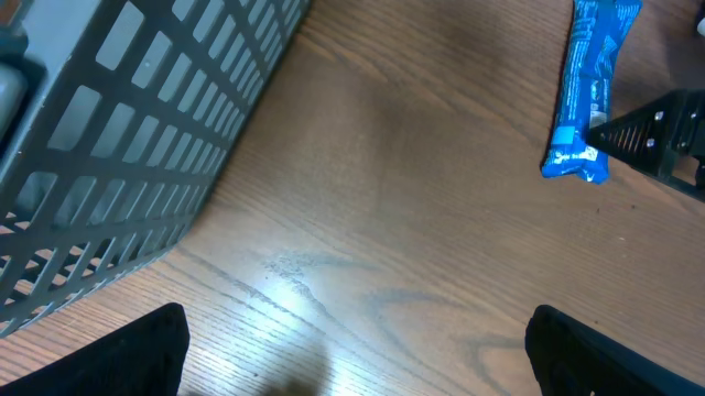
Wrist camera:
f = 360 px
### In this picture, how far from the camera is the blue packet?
35.5 centimeters

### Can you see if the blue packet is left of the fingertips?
no

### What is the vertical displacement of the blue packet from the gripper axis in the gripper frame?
up by 7.9 centimeters

